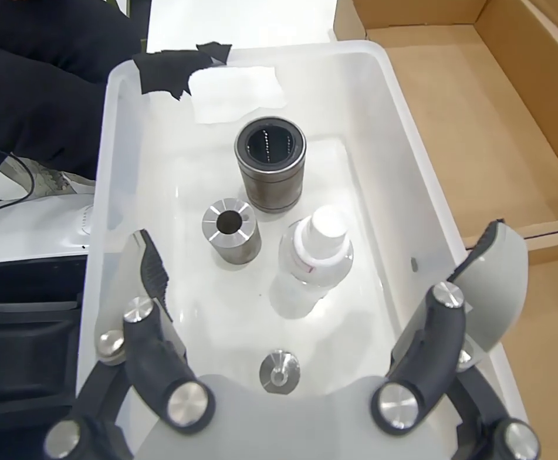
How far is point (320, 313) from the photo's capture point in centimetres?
22.6

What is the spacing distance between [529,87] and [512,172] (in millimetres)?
118

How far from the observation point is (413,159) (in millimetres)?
163

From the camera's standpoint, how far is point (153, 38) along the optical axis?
34.2cm

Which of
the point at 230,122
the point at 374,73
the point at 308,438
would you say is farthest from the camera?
the point at 230,122

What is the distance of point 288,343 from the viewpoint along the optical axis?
0.220m

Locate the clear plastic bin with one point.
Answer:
[319,48]

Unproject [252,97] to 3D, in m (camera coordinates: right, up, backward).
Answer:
(-0.023, 0.107, -0.224)

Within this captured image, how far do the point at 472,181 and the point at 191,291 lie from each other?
27.9 cm

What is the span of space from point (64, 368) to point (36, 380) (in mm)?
45

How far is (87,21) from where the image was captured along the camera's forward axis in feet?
1.539

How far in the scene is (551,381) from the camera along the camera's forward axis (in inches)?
7.64

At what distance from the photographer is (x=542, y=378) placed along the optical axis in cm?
19.5

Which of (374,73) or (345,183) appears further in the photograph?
(345,183)

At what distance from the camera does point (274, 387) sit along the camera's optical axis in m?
0.167

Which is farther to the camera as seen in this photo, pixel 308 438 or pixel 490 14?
pixel 490 14

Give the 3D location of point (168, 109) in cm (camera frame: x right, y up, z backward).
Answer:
(-9.1, 9.8, -23.0)

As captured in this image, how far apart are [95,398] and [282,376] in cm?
10.7
